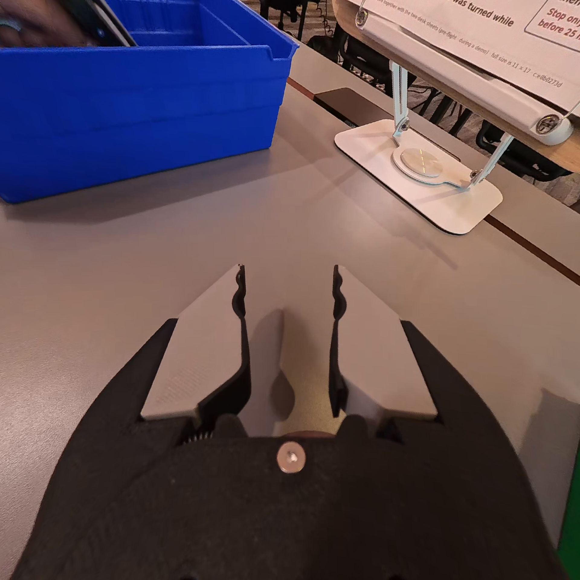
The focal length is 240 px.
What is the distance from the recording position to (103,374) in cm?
15.5

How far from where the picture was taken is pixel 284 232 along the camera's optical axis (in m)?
0.247

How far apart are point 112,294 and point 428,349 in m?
0.206

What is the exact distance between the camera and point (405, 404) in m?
0.064

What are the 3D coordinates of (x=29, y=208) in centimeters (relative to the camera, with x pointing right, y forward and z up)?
(-22.1, 20.6, 6.9)

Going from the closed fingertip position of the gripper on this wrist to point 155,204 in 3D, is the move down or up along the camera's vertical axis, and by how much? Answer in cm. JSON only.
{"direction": "up", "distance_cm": 6.7}

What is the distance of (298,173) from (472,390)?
0.293 m

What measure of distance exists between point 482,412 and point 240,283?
10.0cm

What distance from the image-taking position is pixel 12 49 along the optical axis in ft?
0.459

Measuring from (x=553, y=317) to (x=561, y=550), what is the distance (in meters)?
0.200

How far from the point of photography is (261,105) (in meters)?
0.258

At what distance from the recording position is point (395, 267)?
250 mm

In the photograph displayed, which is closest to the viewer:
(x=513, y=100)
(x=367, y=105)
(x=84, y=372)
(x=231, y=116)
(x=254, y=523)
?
(x=254, y=523)

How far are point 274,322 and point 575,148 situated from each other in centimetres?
25.9

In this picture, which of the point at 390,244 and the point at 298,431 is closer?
the point at 298,431

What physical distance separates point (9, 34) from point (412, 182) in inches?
15.97

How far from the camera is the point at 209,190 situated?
0.257 m

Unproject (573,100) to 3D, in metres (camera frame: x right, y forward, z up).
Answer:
(0.198, 0.170, 0.132)

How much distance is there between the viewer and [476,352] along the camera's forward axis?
0.216 m

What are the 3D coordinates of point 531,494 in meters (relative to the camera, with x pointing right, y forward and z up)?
(0.048, 0.048, -0.040)

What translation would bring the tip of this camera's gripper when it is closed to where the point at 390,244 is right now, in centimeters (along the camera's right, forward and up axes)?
(11.0, 11.3, 3.5)

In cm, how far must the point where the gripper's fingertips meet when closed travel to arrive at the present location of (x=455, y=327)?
17.6

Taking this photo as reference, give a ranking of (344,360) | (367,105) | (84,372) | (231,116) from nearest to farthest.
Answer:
1. (344,360)
2. (84,372)
3. (231,116)
4. (367,105)

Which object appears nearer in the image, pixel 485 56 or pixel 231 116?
pixel 485 56

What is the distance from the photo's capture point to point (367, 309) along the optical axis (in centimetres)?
9.8

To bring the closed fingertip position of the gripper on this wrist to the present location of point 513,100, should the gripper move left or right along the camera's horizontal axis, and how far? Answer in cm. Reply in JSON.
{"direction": "right", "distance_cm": 16.6}

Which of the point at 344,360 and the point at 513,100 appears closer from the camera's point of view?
the point at 344,360
